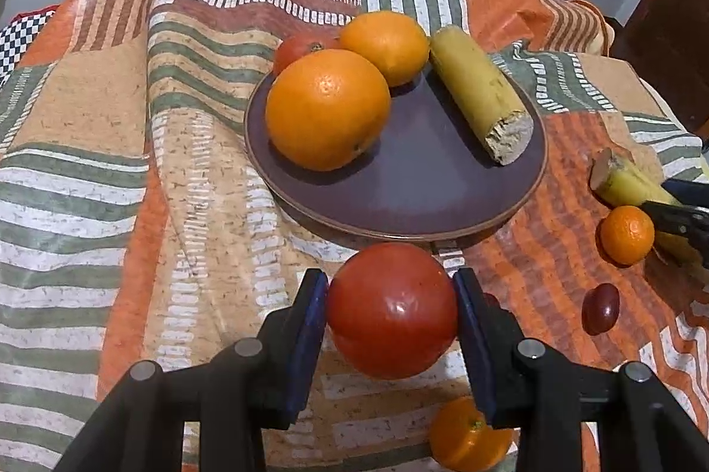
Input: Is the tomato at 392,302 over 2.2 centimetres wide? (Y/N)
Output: Y.
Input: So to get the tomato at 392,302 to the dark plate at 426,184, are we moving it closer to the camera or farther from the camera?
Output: Farther.
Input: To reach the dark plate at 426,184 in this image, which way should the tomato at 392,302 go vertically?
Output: Up.
